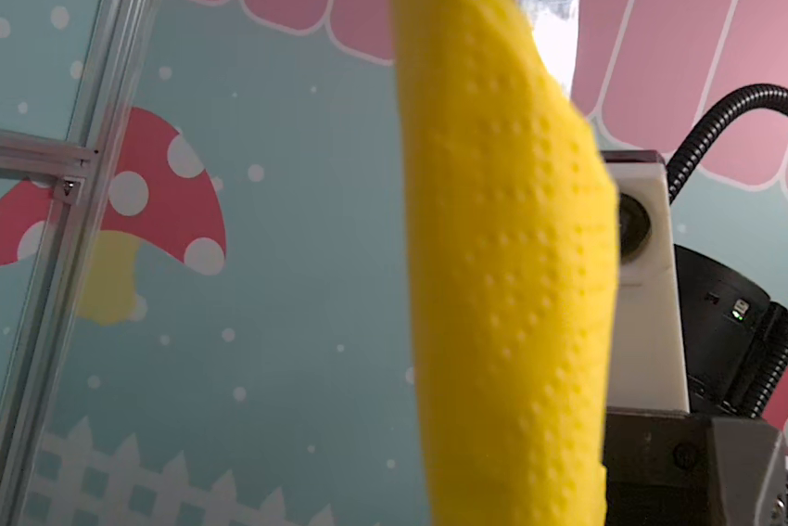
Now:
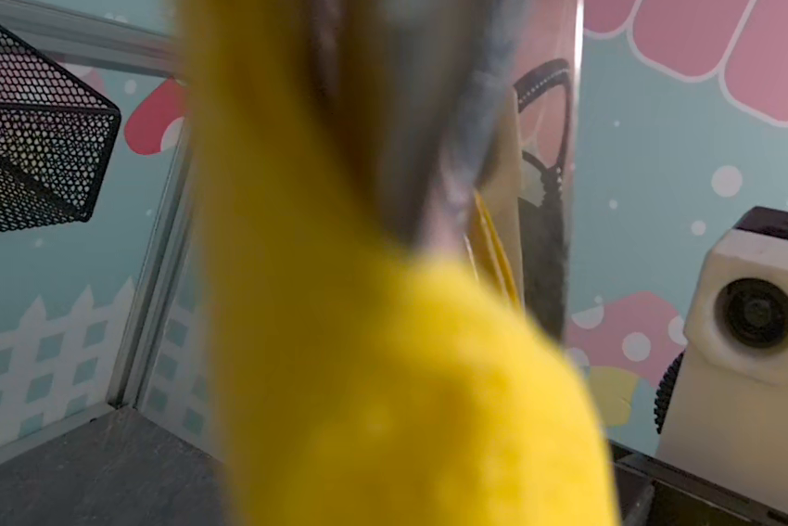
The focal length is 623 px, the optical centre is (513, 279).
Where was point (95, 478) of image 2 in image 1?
out of view
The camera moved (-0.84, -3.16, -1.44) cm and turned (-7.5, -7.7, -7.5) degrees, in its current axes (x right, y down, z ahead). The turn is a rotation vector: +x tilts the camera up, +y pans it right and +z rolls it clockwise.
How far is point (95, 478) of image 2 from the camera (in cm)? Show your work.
Same point in image 1: out of view, so can't triangulate
Depth ≈ 68.2 cm
